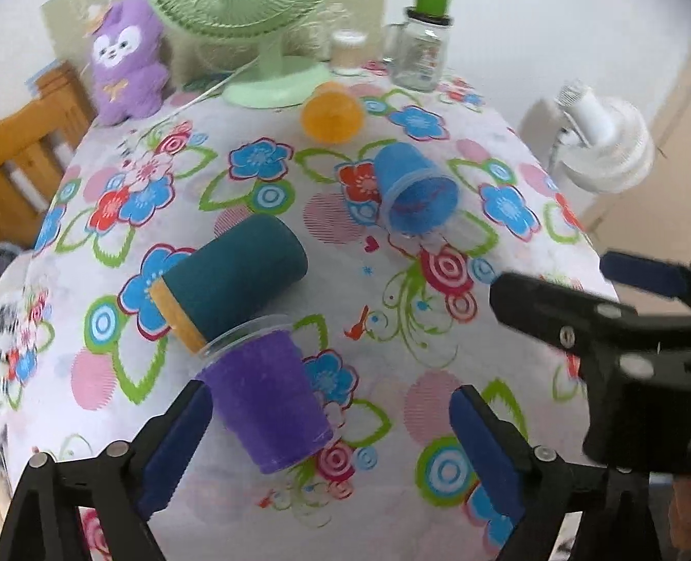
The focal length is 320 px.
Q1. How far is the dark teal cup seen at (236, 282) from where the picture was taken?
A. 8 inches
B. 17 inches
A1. A

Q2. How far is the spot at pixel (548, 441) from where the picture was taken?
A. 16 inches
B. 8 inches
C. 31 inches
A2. B

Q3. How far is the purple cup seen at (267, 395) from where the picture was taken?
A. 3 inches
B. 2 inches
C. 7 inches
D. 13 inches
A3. C

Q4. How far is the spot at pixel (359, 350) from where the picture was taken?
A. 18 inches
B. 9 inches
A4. B

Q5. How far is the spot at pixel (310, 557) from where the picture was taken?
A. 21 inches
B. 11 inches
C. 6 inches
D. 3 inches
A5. C

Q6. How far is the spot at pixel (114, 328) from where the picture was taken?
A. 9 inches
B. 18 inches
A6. A

